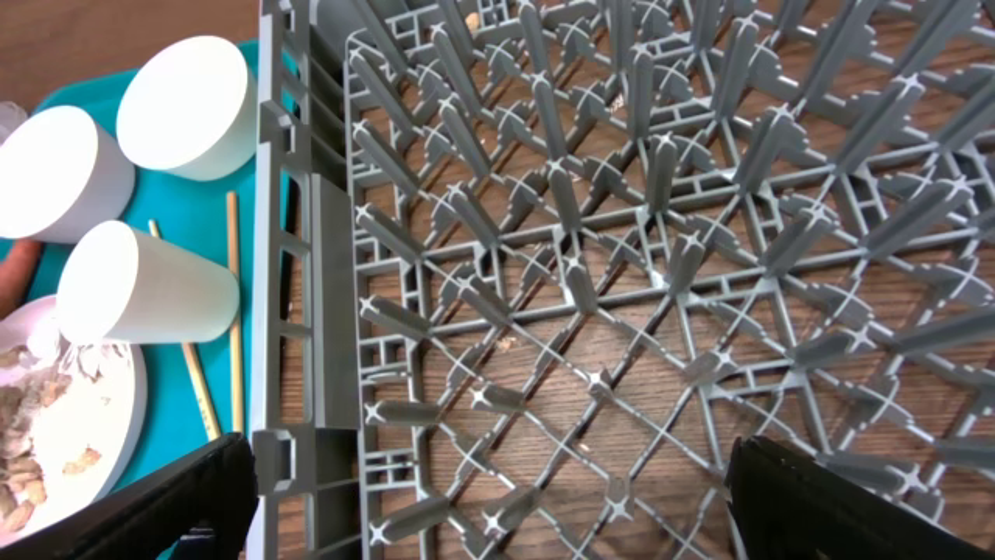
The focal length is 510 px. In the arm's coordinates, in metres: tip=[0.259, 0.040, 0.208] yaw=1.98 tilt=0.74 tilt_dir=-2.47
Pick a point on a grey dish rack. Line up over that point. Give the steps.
Grey dish rack: at (624, 201)
Going straight down, the gripper lands at: (576, 437)
Gap right in the picture ~ 0.036 m
Gap up in the picture ~ 0.146 m
Picture right, in the arm's axes = (cos(yaw), sin(yaw)) = (cos(1.98), sin(1.98)) = (-0.398, 0.917)
Picture up, in the arm's axes = (-sin(yaw), cos(yaw)) = (-0.917, -0.398)
Move = gap right * picture right + gap up * picture up = 0.036 * (-0.398, 0.917) + 0.146 * (-0.917, -0.398) = (-0.148, -0.025) m
Goal = tip + move = (0.259, 0.040) + (-0.148, -0.025) = (0.111, 0.015) m
Distance to move = sqrt((-0.148)**2 + (-0.025)**2) = 0.150 m
Already lined up (within 0.02 m)? 0.150 >= 0.02, so no
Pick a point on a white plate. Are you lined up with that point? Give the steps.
White plate: at (109, 428)
Going straight down, the gripper lands at: (576, 437)
Gap right in the picture ~ -0.339 m
Gap up in the picture ~ 0.001 m
Picture right, in the arm's axes = (cos(yaw), sin(yaw)) = (cos(1.98), sin(1.98)) = (-0.398, 0.917)
Picture up, in the arm's axes = (-sin(yaw), cos(yaw)) = (-0.917, -0.398)
Move = gap right * picture right + gap up * picture up = -0.339 * (-0.398, 0.917) + 0.001 * (-0.917, -0.398) = (0.134, -0.311) m
Goal = tip + move = (0.259, 0.040) + (0.134, -0.311) = (0.393, -0.271) m
Distance to move = sqrt(0.134**2 + (-0.311)**2) = 0.339 m
Lined up (within 0.02 m)? 0.339 >= 0.02, so no
